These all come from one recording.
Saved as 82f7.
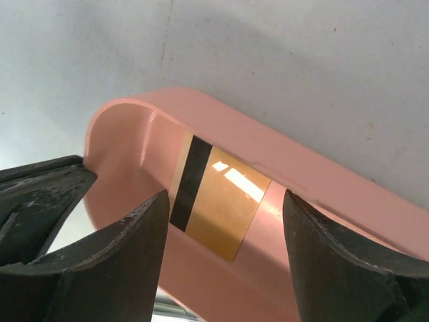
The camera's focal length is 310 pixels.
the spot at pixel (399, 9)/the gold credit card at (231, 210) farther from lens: The gold credit card at (231, 210).
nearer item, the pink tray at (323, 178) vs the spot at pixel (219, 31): The pink tray at (323, 178).
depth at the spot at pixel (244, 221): 6.8 in.
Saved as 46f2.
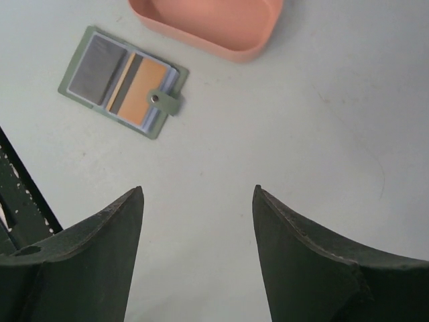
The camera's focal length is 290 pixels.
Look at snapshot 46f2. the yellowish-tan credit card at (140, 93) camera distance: 14.9 in.
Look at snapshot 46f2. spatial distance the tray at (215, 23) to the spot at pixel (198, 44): 1.8 in.
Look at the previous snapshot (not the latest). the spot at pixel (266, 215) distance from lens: 6.5 in.
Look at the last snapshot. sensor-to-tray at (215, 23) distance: 15.1 in.
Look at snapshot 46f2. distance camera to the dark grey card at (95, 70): 15.3 in.
